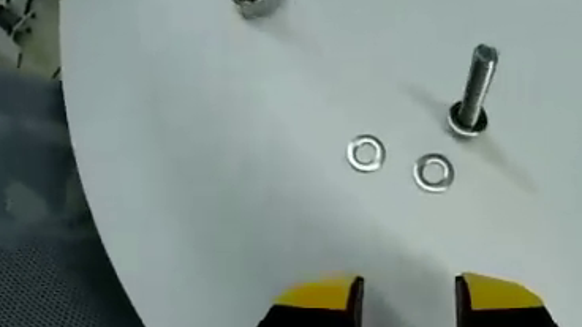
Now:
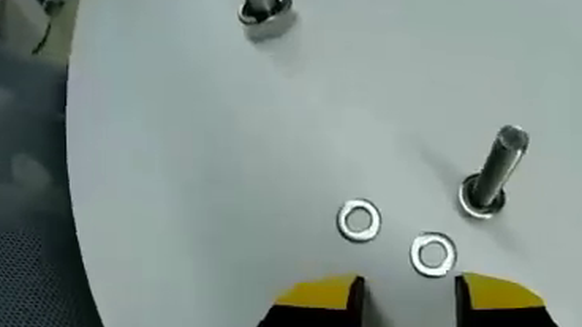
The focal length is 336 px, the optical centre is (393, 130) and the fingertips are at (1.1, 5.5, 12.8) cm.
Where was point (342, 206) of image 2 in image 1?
[349, 142]
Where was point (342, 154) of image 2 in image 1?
[342, 101]
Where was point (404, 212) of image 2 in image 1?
[403, 141]
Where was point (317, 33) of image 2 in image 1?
[305, 7]
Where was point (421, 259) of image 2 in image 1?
[423, 178]
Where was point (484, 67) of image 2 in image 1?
[457, 16]
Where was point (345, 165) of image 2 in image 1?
[345, 111]
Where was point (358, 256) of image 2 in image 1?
[367, 186]
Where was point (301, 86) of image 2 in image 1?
[295, 52]
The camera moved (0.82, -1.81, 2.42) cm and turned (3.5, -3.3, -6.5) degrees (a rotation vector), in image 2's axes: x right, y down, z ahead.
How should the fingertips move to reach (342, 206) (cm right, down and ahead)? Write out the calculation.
Same point in image 1: (349, 142)
Lens distortion: small
Without the rotation = (349, 142) rotated by (-3.5, 3.3, 6.5) degrees = (366, 158)
Parallax in y = 158 - 206 = -48 px
Pixels from centre = 158 - 130 = 28 px
Depth = (focal length * move down - pixels from centre * move ahead) / parallax = (336 * (-1.81) - 28 * 2.42) / (-48) = (-608.16 - 67.76) / (-48) = -675.92 / (-48) = 14.1 cm
Right of the camera = (x - centre x) * depth / focal length = (342 - 393) * 14.1 / 336 = -2.1 cm
Down from the camera = (y - centre y) * depth / focal length = (206 - 130) * 14.1 / 336 = 3.2 cm
Offset = (right, down, depth) - fingertips = (-2.1, 3.2, 14.1) - (1.1, 5.5, 12.8) = (-3.2, -2.3, 1.3) cm
Is that point where the fingertips would close? no
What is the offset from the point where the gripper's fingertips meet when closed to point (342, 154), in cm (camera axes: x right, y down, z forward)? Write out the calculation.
Same point in image 1: (342, 101)
Lens distortion: small
Without the rotation = (342, 101) rotated by (-3.5, 3.3, 6.5) degrees = (364, 117)
Parallax in y = 117 - 154 = -37 px
Pixels from centre = 117 - 130 = -13 px
Depth = (focal length * move down - pixels from centre * move ahead) / parallax = (336 * (-1.81) - (-13) * 2.42) / (-37) = (-608.16 - (-31.46)) / (-37) = -576.7 / (-37) = 15.6 cm
Right of the camera = (x - centre x) * depth / focal length = (342 - 393) * 15.6 / 336 = -2.4 cm
Down from the camera = (y - centre y) * depth / focal length = (154 - 130) * 15.6 / 336 = 1.1 cm
Offset = (right, down, depth) - fingertips = (-2.4, 1.1, 15.6) - (1.1, 5.5, 12.8) = (-3.5, -4.4, 2.8) cm
Is that point where the fingertips would close? no
